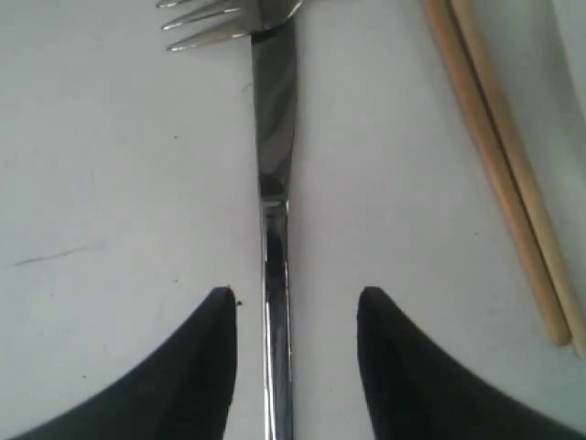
> If a scanner swept across the photo starting from its right edge, which would it reach first, the fork at (263,18) or the wooden chopstick at (440,16)?
the wooden chopstick
> Suppose a gust pushed the wooden chopstick at (440,16) rightward in the camera's view. Would that bring it nearer to the fork at (263,18) side to side?
no
